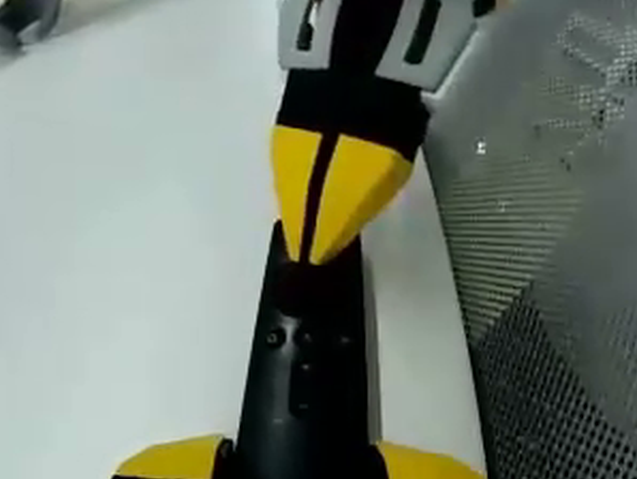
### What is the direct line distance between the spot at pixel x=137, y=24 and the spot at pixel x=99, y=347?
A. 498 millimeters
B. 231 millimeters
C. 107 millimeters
A

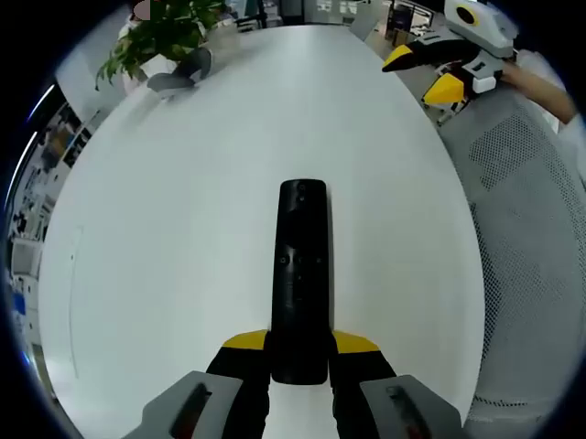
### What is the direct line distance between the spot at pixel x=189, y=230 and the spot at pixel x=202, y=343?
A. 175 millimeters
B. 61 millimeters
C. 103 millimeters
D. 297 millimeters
C

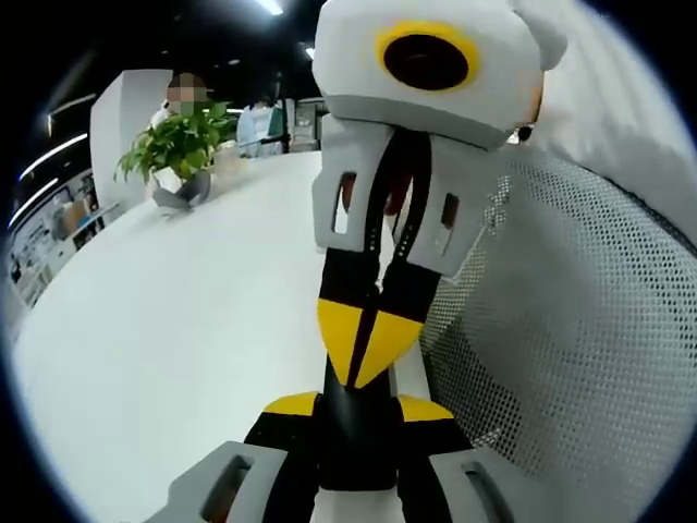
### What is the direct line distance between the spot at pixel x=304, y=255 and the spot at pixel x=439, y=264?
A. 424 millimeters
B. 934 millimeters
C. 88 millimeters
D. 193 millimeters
D

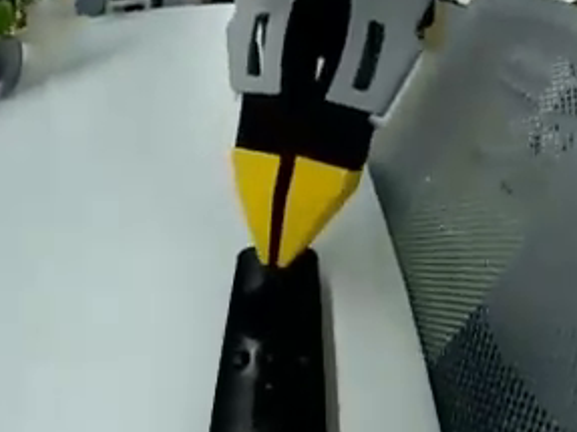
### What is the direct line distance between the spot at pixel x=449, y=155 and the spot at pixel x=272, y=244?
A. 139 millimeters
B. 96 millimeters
A

